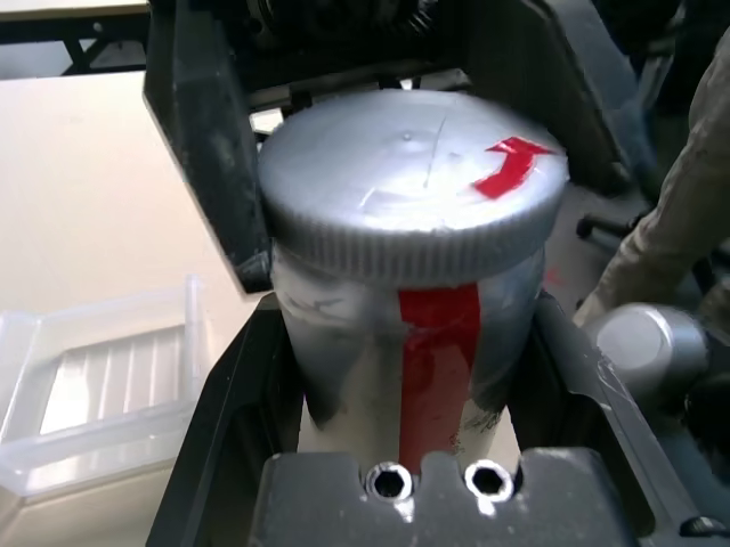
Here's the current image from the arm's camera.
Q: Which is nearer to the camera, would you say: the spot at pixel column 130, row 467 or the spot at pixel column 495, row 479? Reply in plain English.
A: Going with the spot at pixel column 495, row 479.
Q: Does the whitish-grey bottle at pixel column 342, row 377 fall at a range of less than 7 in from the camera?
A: Yes.
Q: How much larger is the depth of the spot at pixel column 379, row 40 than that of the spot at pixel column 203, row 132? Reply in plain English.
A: 1.8 in farther.
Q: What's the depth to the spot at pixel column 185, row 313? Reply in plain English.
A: Estimated at 11.4 in.
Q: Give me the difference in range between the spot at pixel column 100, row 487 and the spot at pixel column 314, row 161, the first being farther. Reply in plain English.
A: 4.8 in more distance.
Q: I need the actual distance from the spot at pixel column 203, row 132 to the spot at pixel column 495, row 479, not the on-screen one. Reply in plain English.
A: That's roughly 2.8 in.
